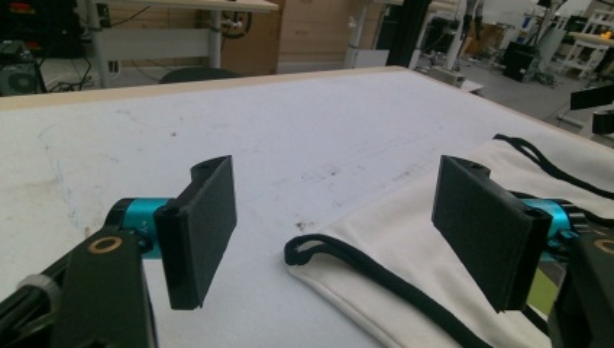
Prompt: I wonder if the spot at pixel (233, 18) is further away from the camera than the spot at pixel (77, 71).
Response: Yes

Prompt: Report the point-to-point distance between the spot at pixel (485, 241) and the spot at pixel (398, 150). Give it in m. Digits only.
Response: 0.26

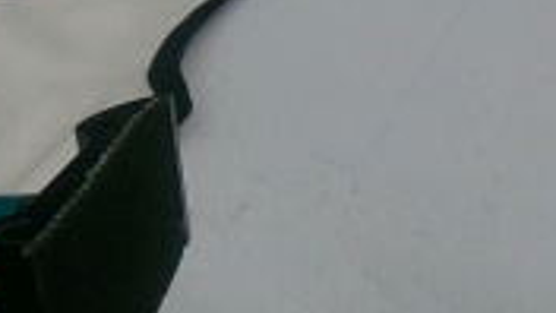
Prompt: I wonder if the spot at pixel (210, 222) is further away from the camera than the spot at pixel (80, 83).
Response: No

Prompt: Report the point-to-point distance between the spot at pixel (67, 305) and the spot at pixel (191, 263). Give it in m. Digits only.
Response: 0.09

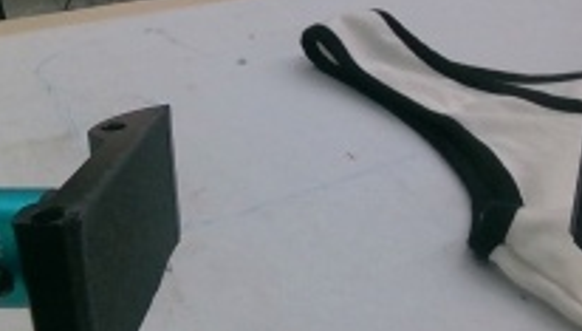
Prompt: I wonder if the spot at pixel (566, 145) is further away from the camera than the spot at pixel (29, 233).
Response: Yes

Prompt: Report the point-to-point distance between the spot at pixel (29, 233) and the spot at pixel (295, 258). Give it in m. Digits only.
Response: 0.13

